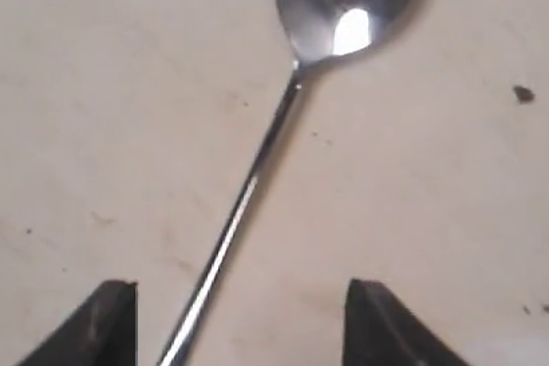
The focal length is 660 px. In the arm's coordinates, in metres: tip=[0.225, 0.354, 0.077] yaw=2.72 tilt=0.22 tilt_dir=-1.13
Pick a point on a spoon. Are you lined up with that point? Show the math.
Spoon: pixel (261, 153)
Where the gripper would land: (285, 197)
Error right in the picture ≈ -0.008 m
Error up in the picture ≈ 0.014 m
Picture right, in the arm's axes = (cos(yaw), sin(yaw)) = (cos(2.72), sin(2.72)) = (-0.912, 0.409)
Picture up, in the arm's axes = (-sin(yaw), cos(yaw)) = (-0.409, -0.912)
Move = error right × picture right + error up × picture up = -0.008 × (-0.912, 0.409) + 0.014 × (-0.409, -0.912) = (0.002, -0.016) m
New position = tip + move = (0.225, 0.354) + (0.002, -0.016) = (0.227, 0.338) m
Length of the move = √(0.002² + (-0.016)²) = 0.016 m
Lined up (within 0.02 m)? 0.016 < 0.02, so yes
